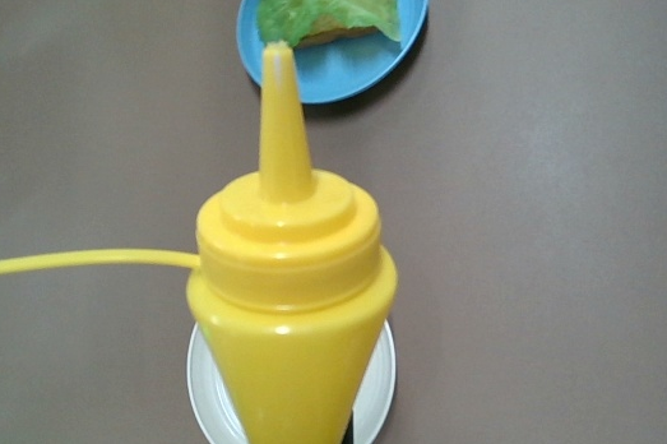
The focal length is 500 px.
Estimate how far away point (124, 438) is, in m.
0.499
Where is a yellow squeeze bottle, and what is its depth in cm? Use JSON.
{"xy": [290, 292], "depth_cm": 8.5}
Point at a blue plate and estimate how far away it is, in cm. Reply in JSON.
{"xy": [341, 69], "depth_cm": 47.5}
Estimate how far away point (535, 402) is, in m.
0.388
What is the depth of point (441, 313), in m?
0.420
